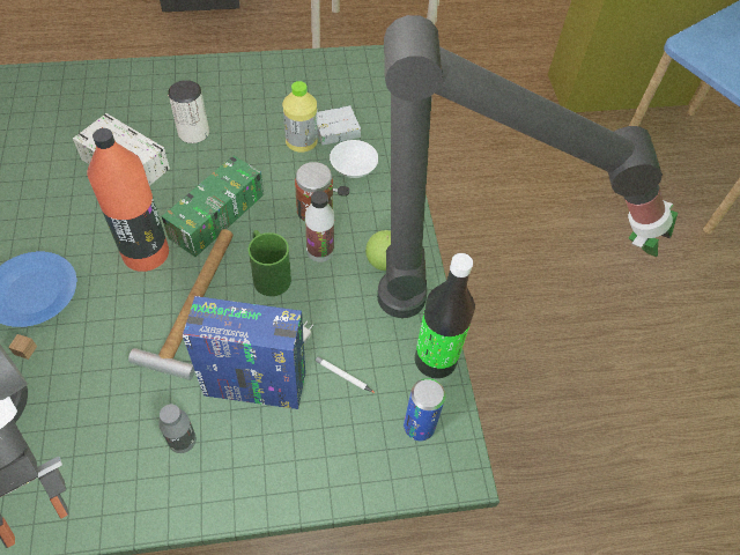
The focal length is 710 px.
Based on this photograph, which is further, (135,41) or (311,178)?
(135,41)

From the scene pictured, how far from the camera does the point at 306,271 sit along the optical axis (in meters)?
1.350

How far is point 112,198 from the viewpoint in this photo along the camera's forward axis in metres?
1.155

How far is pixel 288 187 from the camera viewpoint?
1.462 metres

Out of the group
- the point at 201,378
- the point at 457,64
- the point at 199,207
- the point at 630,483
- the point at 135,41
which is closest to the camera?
the point at 457,64

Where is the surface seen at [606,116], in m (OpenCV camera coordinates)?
(0.837, -0.571, 2.514)

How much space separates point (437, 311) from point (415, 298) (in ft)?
0.678

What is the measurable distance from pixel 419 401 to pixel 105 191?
60.0 centimetres

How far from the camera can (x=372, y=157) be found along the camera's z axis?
1.493 metres

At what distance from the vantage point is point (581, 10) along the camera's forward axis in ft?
7.526

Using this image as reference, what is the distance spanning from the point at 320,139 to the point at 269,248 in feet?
1.120

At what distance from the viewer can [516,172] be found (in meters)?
2.343

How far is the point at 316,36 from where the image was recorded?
7.894 feet

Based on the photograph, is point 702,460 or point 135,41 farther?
point 135,41

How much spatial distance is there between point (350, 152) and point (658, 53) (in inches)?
54.00

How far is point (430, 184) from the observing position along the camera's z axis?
2.297 metres

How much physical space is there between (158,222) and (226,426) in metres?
0.387

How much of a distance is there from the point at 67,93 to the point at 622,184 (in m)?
1.214

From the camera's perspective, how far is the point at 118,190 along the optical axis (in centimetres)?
114.2

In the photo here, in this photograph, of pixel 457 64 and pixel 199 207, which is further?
pixel 199 207

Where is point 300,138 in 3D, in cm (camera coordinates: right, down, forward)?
(-14.6, -29.1, 148.4)

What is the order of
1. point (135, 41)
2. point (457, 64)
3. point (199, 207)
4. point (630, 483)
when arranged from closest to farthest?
point (457, 64)
point (199, 207)
point (630, 483)
point (135, 41)

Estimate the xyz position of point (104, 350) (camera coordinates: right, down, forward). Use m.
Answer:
(-0.462, 0.128, 1.237)
